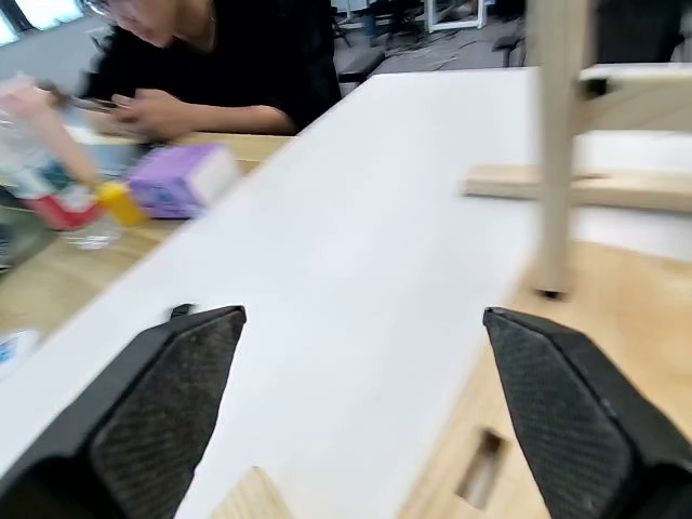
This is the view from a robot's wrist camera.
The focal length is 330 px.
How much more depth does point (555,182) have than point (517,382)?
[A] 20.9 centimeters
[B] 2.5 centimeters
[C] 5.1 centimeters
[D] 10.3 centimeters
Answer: D
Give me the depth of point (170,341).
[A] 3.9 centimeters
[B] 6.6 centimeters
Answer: B
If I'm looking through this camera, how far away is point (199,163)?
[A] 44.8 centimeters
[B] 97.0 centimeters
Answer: A
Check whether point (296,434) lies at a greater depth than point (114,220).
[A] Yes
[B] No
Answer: B
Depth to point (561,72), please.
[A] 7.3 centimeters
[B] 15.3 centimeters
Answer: B
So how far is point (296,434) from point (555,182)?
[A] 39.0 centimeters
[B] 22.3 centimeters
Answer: B
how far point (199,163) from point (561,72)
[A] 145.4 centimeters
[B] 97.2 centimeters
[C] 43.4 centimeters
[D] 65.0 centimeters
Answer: C
